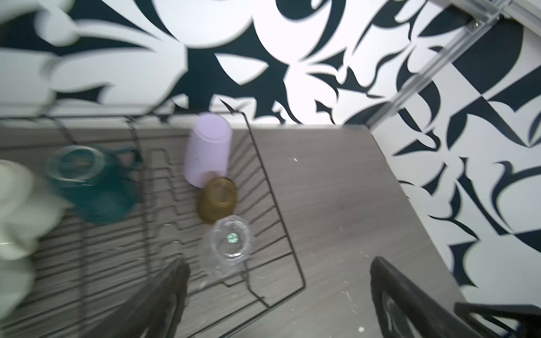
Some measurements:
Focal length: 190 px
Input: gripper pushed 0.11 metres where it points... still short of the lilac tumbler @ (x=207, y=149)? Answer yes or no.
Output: yes
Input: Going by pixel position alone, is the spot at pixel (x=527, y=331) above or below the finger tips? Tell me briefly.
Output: In the picture, the spot at pixel (x=527, y=331) is below the finger tips.
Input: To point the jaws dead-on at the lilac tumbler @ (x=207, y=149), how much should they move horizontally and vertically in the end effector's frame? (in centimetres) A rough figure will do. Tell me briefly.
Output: Move 11 centimetres to the left and 3 centimetres down.
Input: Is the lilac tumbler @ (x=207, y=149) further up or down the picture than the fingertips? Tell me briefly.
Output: The lilac tumbler @ (x=207, y=149) is further up in the picture.
